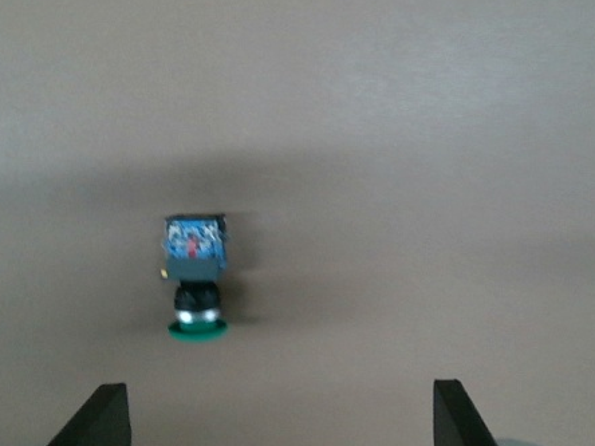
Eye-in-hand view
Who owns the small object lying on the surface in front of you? I can't tell from the photo
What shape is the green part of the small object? Round and flat, like a disc
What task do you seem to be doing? I seem to be approaching a small object on a plain surface with my gripper open, perhaps to pick it up.
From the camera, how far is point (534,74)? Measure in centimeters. 31.4
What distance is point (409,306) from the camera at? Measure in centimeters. 34.6
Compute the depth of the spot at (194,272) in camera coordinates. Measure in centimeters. 32.0
